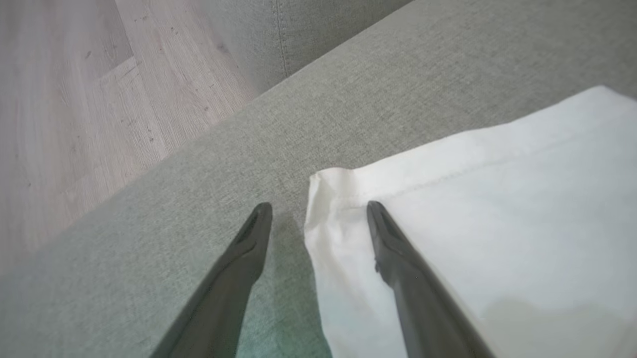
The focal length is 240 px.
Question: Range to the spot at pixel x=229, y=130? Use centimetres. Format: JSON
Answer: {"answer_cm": 13.9}

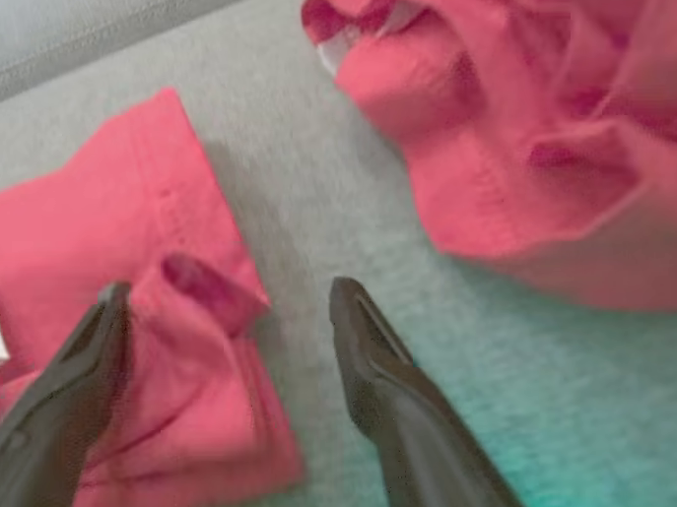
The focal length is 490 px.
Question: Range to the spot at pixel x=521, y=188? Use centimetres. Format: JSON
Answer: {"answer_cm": 10.1}

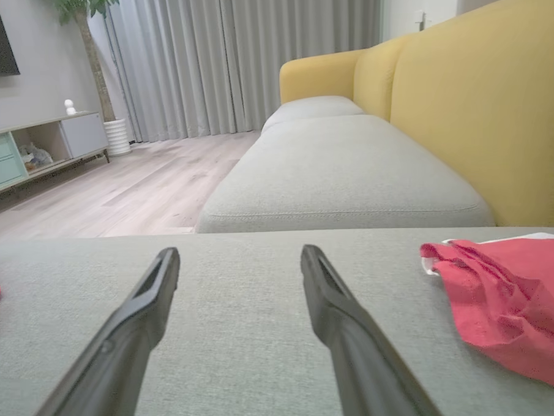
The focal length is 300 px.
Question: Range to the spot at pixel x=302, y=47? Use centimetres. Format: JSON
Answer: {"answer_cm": 333.7}

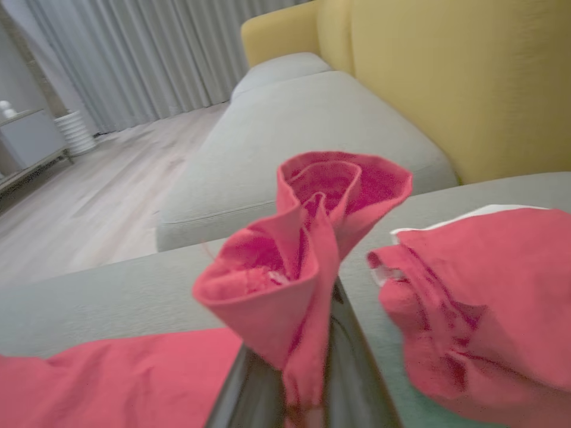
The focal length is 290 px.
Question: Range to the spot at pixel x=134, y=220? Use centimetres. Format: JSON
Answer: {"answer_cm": 138.5}

